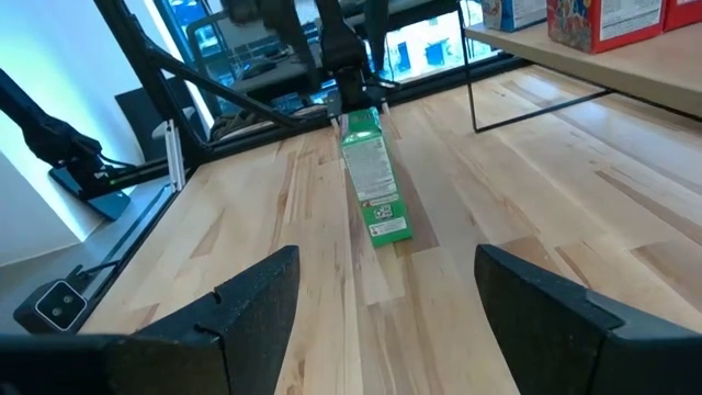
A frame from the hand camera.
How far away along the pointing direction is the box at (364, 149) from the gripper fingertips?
20.6 centimeters
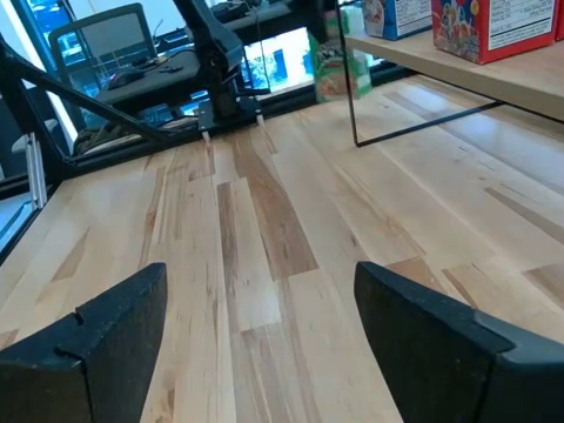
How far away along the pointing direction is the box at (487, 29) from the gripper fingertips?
16.0 centimeters
